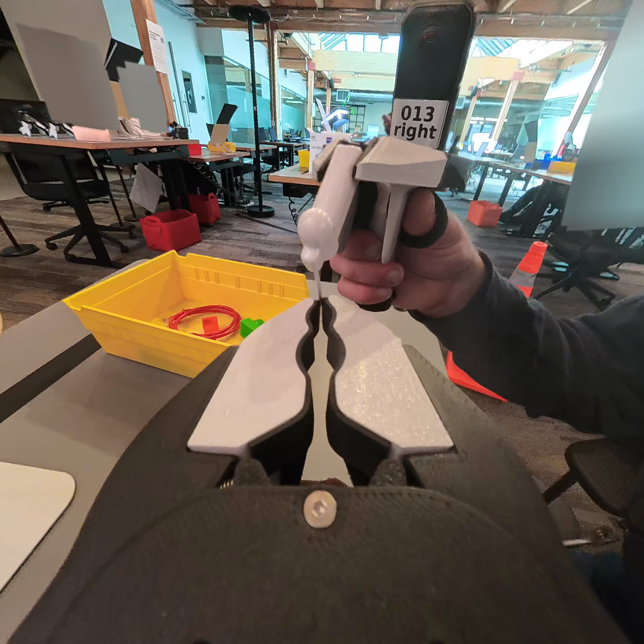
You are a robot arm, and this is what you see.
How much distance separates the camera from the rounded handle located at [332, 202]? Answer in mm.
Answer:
Roughly 99 mm
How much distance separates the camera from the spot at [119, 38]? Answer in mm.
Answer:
Roughly 4658 mm
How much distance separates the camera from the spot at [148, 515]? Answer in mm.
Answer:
Roughly 52 mm
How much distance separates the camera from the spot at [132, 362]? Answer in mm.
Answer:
Roughly 426 mm
